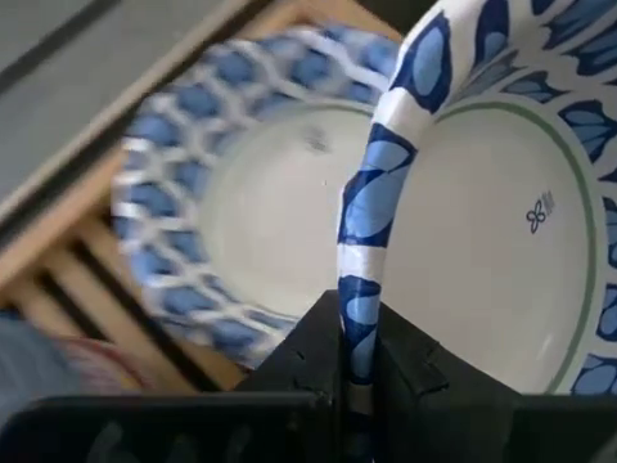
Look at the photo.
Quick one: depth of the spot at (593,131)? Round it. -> 14 centimetres
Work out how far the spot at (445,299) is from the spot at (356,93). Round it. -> 14 centimetres
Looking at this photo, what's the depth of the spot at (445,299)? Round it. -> 13 centimetres
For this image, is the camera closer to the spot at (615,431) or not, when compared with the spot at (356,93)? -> Yes
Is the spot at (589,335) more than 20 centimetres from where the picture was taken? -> No
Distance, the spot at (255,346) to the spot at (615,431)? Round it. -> 17 centimetres
